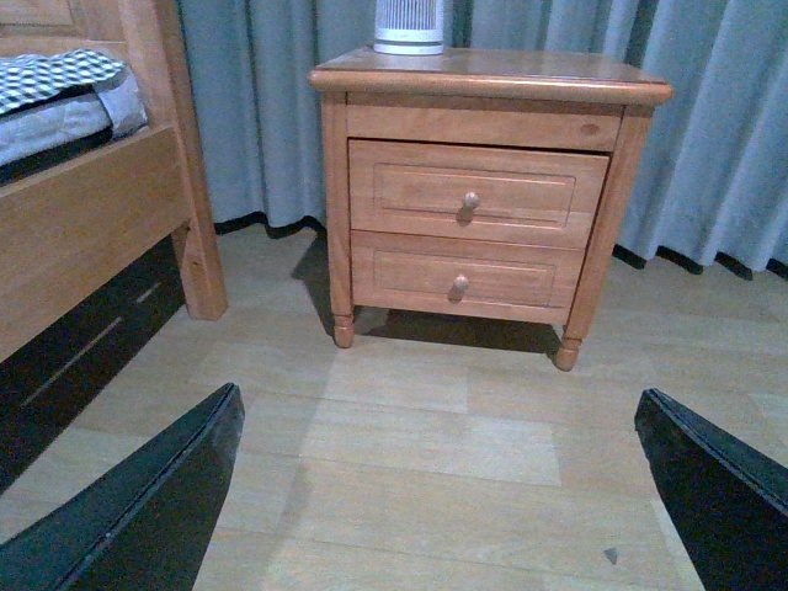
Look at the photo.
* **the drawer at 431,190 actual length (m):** 0.36
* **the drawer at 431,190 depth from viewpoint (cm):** 72
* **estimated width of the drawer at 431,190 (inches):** 5
